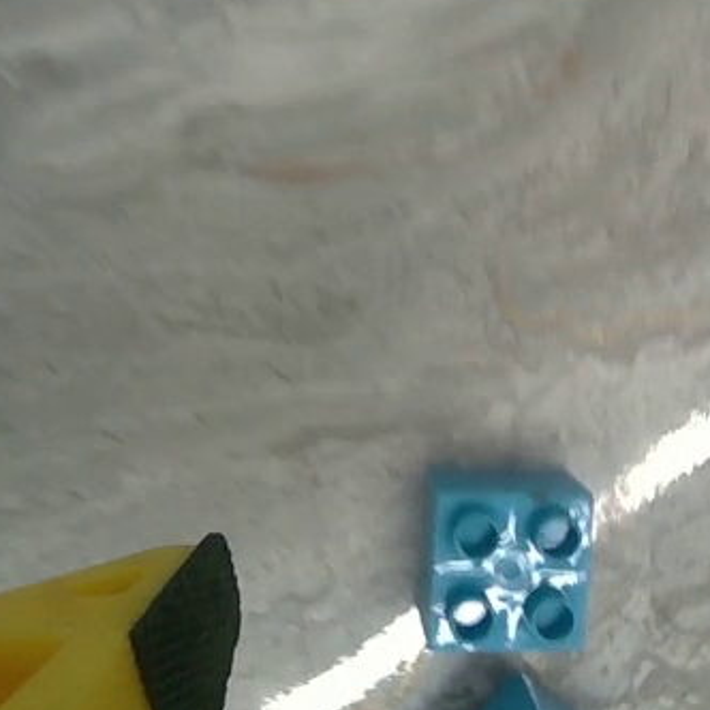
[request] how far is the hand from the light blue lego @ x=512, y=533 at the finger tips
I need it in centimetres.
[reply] 7.3 centimetres.
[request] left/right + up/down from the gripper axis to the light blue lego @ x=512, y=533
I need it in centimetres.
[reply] Right: 0.7 centimetres and down: 4.4 centimetres.
